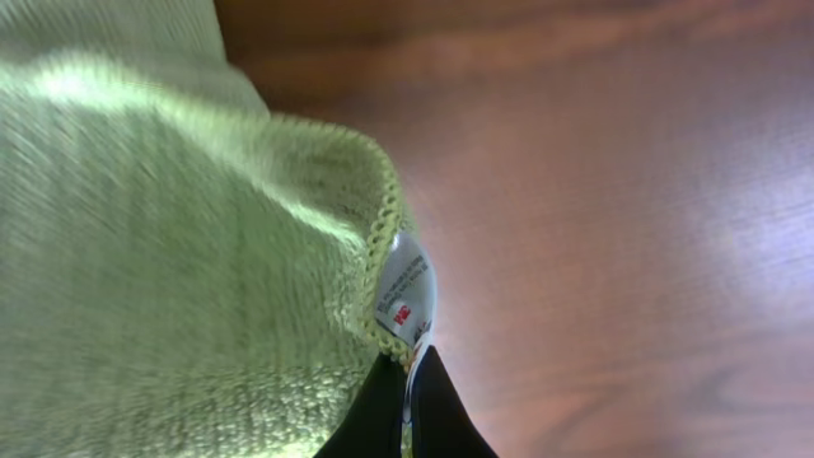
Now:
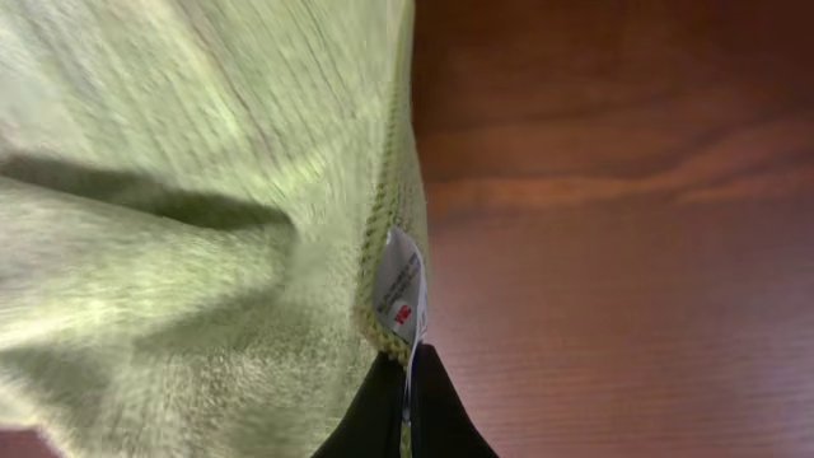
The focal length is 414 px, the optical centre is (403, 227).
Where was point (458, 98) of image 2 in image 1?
out of view
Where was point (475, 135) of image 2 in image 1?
out of view
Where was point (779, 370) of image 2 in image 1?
[777, 228]
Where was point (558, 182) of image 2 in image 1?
[535, 30]
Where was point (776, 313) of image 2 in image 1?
[784, 165]
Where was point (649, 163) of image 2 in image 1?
out of view
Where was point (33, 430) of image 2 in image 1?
out of view
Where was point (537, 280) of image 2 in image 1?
[514, 167]
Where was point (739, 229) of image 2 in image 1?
[757, 67]
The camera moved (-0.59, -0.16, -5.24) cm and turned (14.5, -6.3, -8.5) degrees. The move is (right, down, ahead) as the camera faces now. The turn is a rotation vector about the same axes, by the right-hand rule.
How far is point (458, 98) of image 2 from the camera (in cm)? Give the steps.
Same point in image 1: out of view, so can't triangulate
Depth ~ 20.7 cm
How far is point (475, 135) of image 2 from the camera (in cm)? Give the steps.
Same point in image 1: out of view, so can't triangulate
Depth ~ 20.9 cm
